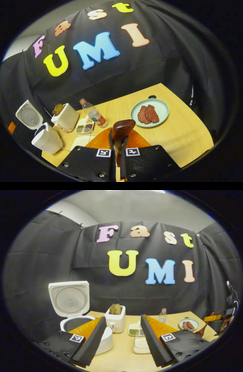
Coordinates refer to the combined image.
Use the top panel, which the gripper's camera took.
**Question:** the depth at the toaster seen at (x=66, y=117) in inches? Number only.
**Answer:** 18.3

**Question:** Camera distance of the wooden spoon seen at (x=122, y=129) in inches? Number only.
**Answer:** 3.5

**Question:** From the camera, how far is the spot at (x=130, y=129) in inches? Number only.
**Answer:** 3.6

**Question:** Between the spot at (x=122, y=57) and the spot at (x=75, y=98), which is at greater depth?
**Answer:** spot at (x=75, y=98)

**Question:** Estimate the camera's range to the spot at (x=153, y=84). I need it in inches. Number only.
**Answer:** 27.4

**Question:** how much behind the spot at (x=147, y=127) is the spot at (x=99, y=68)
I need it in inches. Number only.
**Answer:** 12.3

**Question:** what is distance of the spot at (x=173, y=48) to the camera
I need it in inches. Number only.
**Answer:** 21.4

